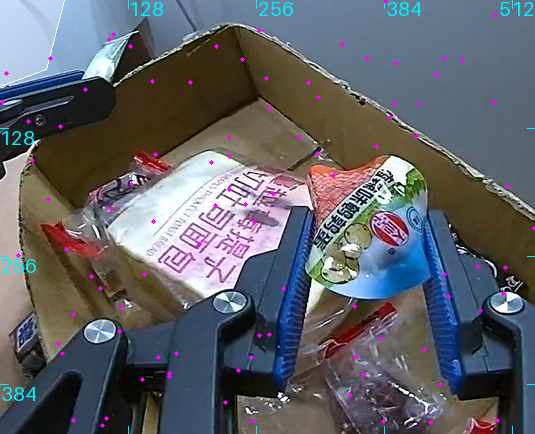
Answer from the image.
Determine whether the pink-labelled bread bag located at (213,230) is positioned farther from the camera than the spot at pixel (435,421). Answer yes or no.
Yes.
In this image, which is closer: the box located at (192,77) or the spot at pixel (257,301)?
The spot at pixel (257,301).
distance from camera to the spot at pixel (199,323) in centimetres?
8.2 cm.
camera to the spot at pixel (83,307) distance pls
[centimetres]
20.6 cm.
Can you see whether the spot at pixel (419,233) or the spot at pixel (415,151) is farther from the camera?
The spot at pixel (415,151).
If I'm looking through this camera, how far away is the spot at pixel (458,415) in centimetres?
12.0 cm.
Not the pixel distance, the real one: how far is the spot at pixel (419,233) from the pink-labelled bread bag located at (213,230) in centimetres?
9.0 cm.
